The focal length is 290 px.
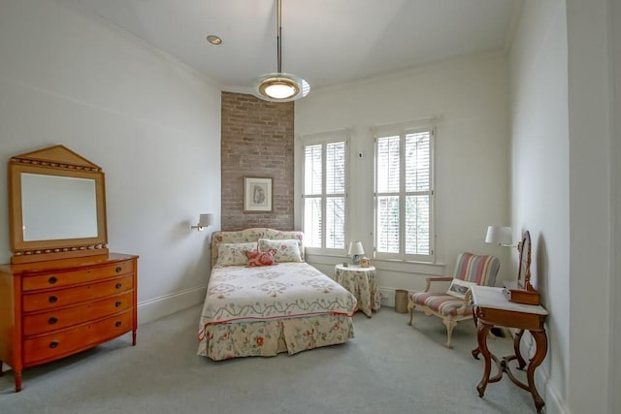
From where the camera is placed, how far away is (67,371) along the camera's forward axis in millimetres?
2561

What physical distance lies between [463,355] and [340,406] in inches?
58.7

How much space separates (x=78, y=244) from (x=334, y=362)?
2824mm

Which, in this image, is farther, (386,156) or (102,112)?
(386,156)

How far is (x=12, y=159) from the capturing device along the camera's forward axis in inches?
102

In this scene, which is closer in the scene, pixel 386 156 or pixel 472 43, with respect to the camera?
pixel 472 43

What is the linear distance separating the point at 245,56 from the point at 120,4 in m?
1.43

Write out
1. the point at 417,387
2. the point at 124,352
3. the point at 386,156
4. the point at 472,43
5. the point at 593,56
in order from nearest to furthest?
the point at 593,56, the point at 417,387, the point at 124,352, the point at 472,43, the point at 386,156

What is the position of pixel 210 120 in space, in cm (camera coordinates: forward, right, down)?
(470, -160, -138)

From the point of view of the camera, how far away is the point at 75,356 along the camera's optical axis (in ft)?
9.32

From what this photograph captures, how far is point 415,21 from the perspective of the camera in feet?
10.6

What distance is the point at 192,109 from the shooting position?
173 inches

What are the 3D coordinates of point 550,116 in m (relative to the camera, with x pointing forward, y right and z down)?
(2.09, 1.70, -0.64)

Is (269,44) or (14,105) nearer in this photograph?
(14,105)

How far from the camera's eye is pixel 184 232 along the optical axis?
14.0 ft

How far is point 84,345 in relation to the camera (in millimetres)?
2641

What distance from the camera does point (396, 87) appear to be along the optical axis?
14.4 ft

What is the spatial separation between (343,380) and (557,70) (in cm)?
275

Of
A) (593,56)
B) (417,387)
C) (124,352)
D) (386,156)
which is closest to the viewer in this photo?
(593,56)

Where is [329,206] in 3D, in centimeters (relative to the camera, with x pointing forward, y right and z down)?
(485, 31, -2)

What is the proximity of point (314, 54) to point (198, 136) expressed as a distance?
209 cm

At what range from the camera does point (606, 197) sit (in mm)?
1648

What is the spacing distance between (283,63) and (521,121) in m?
3.01
